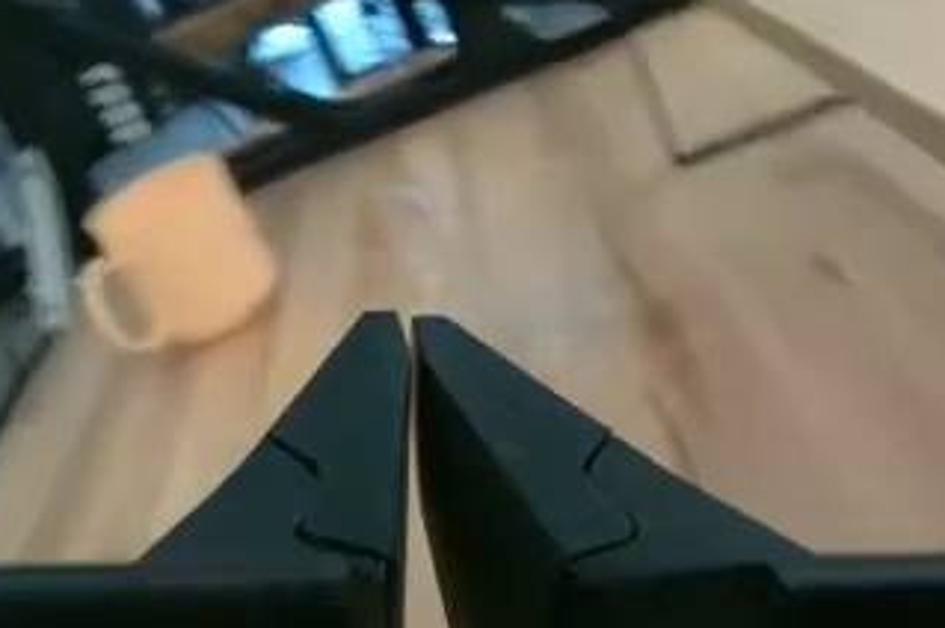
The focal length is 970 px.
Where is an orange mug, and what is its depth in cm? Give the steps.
Position in the image: (185, 256)
Opposite edges: (83, 304), (253, 220)
Size in pixels = √((253 - 83)² + (304 - 220)²) = 190 px
Actual size ≈ 11.0 cm
Depth = focal length × actual size / size in pixels = 970 × 11.0 / 190 = 56.2 cm
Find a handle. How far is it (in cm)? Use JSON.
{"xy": [99, 268], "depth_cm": 52.9}
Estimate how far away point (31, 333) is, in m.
0.717
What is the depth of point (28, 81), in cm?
76.9
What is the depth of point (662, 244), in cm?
44.8
